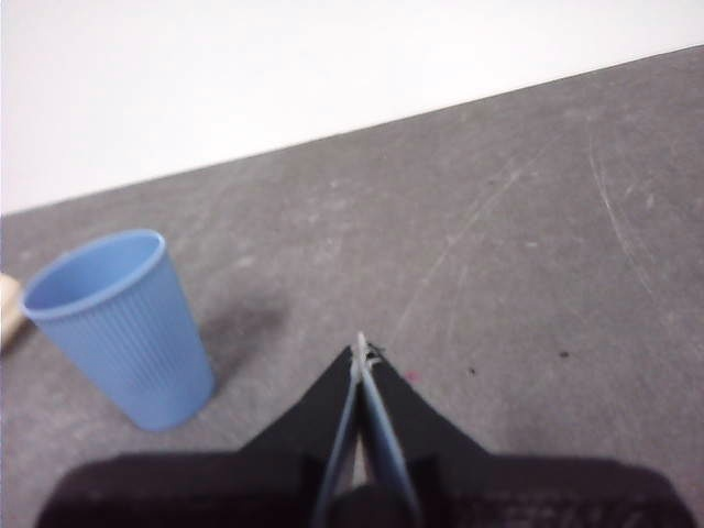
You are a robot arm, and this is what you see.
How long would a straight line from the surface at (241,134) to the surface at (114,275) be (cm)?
45.8
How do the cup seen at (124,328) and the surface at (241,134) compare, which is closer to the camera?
cup seen at (124,328)
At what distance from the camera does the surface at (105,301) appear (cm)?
25.8
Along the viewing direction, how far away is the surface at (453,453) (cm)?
8.0
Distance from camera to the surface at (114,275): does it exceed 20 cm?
yes
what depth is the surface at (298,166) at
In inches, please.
26.3
